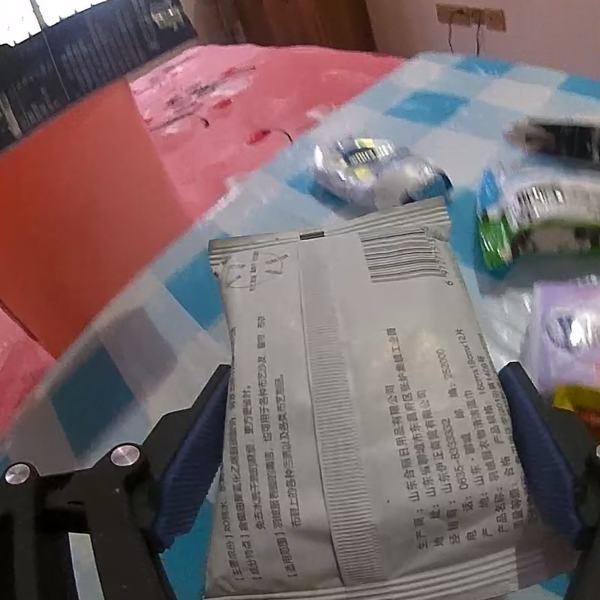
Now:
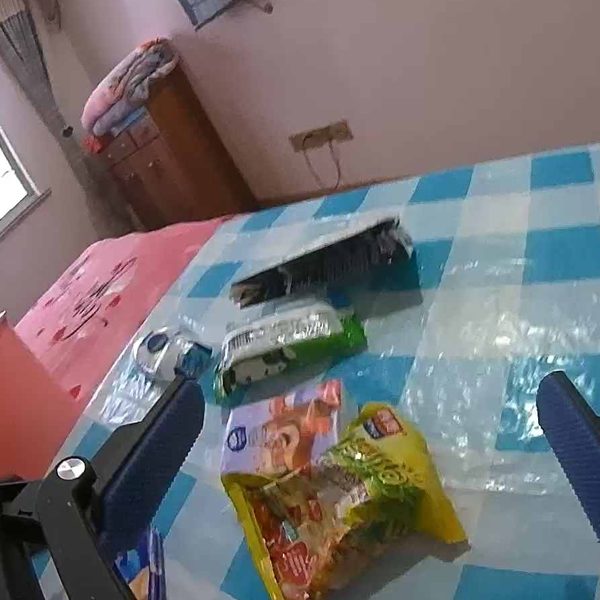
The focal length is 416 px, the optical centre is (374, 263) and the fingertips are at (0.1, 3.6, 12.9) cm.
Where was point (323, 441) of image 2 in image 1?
out of view
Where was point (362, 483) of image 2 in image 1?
out of view
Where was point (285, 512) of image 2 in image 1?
out of view
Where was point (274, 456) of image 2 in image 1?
out of view
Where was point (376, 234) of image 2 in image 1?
out of view
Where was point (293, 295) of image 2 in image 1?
out of view
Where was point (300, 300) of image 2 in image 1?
out of view
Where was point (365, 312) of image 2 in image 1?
out of view
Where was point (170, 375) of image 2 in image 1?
[393, 201]
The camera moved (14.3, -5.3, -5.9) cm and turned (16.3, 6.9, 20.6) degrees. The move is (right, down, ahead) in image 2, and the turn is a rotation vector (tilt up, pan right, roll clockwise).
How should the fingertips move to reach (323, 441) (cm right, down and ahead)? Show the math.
In image 1: out of view, so can't triangulate
Estimated depth ≈ 18.4 cm
Right of the camera ≈ -2.4 cm
Down from the camera ≈ 8.5 cm
From the fingertips = (right, down, depth) - fingertips = (-2.4, 8.5, 18.4) - (0.1, 3.6, 12.9) = (-2.5, 4.9, 5.5) cm
Between the fingers? no
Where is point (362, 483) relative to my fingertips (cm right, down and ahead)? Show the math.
In image 1: out of view, so can't triangulate
Estimated depth ≈ 14.9 cm
Right of the camera ≈ -0.5 cm
Down from the camera ≈ 8.8 cm
From the fingertips = (right, down, depth) - fingertips = (-0.5, 8.8, 14.9) - (0.1, 3.6, 12.9) = (-0.6, 5.2, 2.0) cm
Between the fingers? no
